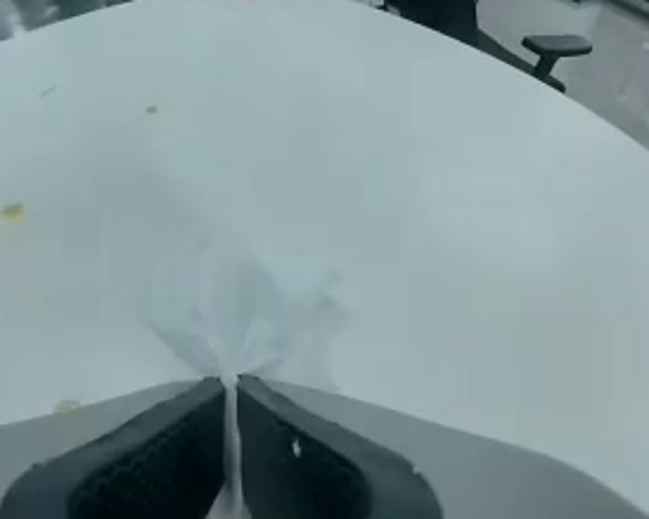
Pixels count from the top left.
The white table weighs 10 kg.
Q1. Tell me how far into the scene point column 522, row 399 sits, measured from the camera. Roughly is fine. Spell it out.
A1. One hundred twenty-eight millimetres

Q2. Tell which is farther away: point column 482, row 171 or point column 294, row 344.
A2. Point column 482, row 171

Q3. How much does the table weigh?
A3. 10 kg

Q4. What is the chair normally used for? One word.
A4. Sitting

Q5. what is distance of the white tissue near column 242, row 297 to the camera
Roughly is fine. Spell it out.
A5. One hundred thirty-five millimetres

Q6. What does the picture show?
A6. A dark two-fingered gripper holds a thin, see-through whitish piece of material over a white table.

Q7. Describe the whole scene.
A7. A gripper with two dark fingers reaches over a white table with a curved edge, pinching a thin, translucent whitish material. A few small yellowish or brownish specks are on the left side of the table. Part of a dark chair with an armrest is visible beyond the table's far edge.

